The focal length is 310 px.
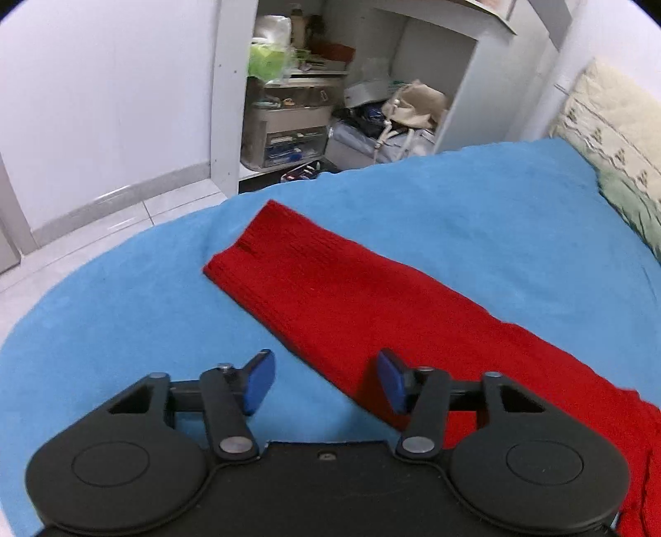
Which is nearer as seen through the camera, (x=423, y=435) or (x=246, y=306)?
(x=423, y=435)

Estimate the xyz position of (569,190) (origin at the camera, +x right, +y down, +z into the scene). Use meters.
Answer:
(0.552, -0.221, 0.513)

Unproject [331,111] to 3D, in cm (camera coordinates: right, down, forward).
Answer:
(1.2, -52.4, 80.6)

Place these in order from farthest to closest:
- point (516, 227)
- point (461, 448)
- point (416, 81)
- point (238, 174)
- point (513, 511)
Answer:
point (238, 174), point (416, 81), point (516, 227), point (461, 448), point (513, 511)

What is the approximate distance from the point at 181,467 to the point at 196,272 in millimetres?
164

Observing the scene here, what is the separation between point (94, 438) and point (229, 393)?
1.70 inches

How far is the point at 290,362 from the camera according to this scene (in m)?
0.167

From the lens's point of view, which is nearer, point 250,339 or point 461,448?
point 461,448

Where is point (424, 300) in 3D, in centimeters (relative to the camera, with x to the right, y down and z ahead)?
(6.3, 0.8, 19.3)

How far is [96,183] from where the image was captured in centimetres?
70.4

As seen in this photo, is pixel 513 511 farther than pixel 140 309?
No

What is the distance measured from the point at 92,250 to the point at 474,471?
1.020 m

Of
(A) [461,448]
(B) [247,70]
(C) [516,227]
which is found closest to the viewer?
(A) [461,448]

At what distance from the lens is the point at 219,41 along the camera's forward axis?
0.564 m

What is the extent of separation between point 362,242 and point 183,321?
0.464 ft

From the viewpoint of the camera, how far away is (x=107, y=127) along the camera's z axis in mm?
608

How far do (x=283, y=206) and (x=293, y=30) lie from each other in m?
0.782

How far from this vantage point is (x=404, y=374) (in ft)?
0.351

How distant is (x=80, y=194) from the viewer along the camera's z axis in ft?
2.250

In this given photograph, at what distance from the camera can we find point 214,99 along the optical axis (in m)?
0.698

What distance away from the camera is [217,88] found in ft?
2.171

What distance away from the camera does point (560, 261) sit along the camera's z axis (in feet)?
1.021

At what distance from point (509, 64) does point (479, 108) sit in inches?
8.89
